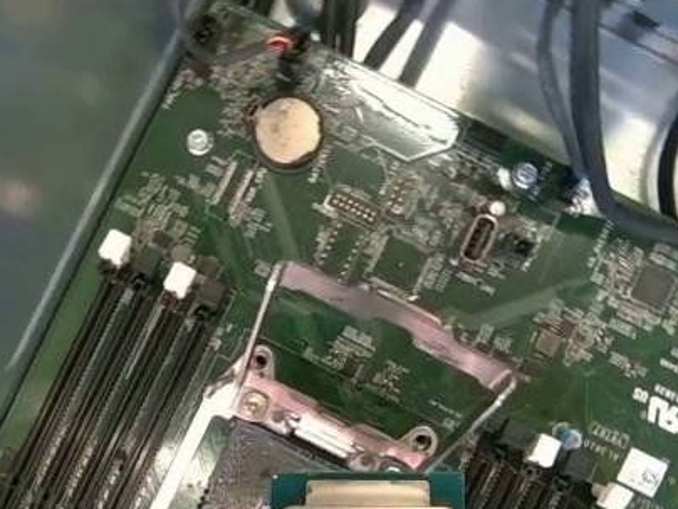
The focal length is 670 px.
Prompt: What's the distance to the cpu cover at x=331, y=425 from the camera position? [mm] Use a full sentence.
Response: In this image, the depth of the cpu cover at x=331, y=425 is roughly 193 mm.

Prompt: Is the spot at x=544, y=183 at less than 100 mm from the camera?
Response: No

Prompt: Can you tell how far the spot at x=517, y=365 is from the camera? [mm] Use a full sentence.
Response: The depth at the spot at x=517, y=365 is 204 mm.

